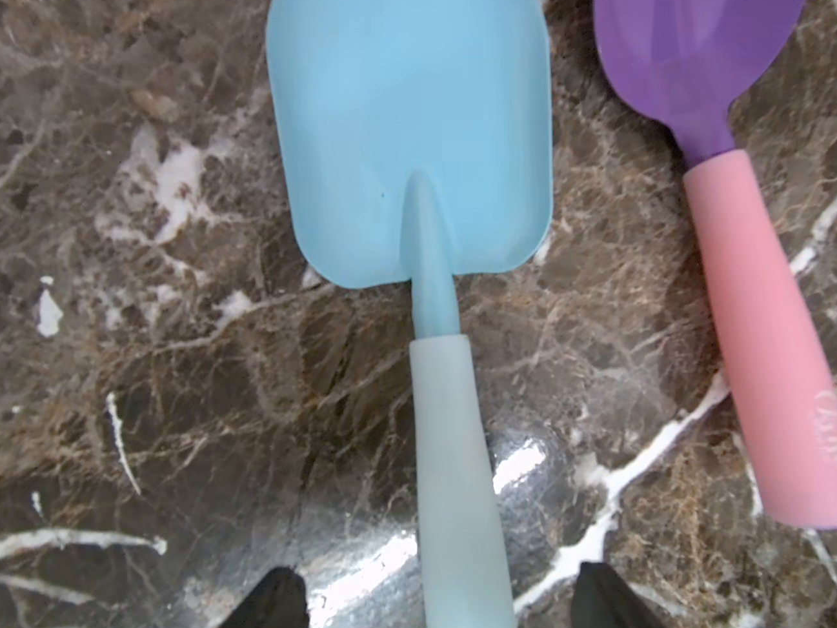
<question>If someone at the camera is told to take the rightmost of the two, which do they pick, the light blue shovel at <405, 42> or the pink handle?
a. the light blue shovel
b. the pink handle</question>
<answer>b. the pink handle</answer>
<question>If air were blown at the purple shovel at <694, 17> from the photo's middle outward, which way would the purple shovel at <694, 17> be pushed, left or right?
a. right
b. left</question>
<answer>a. right</answer>
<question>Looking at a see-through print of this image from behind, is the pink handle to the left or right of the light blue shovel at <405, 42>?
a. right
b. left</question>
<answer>b. left</answer>
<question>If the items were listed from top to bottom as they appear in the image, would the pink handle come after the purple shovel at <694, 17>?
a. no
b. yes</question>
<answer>b. yes</answer>
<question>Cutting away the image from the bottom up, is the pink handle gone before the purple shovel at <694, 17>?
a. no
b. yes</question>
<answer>b. yes</answer>
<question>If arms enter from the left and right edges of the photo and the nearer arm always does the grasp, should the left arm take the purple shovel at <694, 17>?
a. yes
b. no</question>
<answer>b. no</answer>
